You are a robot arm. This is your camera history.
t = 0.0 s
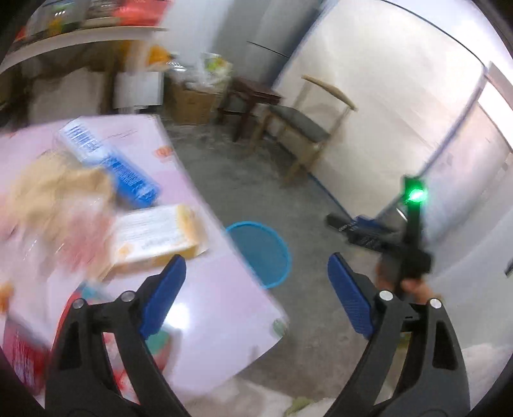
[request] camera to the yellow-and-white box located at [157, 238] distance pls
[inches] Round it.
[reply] The picture puts the yellow-and-white box located at [157, 238] at a depth of 9 in.
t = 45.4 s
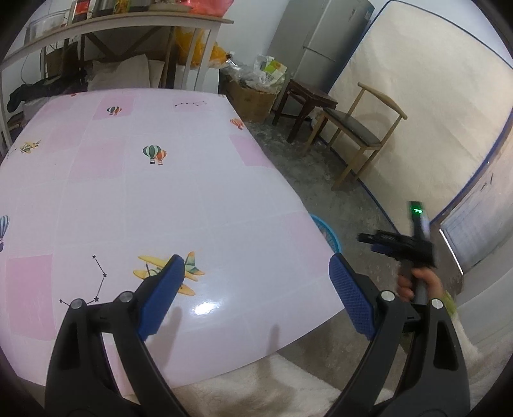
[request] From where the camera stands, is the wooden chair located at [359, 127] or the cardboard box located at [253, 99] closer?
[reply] Of the wooden chair located at [359, 127] and the cardboard box located at [253, 99], the lower depth value goes to the wooden chair.
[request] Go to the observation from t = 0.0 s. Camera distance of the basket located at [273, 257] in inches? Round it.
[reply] Judging by eye, the basket located at [273, 257] is 29 in from the camera.
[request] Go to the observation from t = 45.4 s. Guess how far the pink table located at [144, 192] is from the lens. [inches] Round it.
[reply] The pink table located at [144, 192] lies at roughly 9 in from the camera.
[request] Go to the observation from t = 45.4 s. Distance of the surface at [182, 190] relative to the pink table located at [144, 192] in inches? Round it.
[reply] A straight line from the pink table located at [144, 192] to the surface at [182, 190] would be 2 in long.
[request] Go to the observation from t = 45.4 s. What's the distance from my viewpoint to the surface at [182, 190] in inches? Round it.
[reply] Measured from the camera, the surface at [182, 190] is 10 in away.
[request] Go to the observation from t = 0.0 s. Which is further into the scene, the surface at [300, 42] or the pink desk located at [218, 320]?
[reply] Of the surface at [300, 42] and the pink desk located at [218, 320], the one farther from the camera is the surface at [300, 42].
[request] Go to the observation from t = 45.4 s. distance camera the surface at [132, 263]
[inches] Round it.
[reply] The surface at [132, 263] appears at a camera distance of 6 in.
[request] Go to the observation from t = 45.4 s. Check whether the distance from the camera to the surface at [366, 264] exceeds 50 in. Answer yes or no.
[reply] No
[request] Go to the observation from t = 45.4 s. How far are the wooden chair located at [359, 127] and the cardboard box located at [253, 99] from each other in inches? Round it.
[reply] The actual distance between the wooden chair located at [359, 127] and the cardboard box located at [253, 99] is close to 32 in.
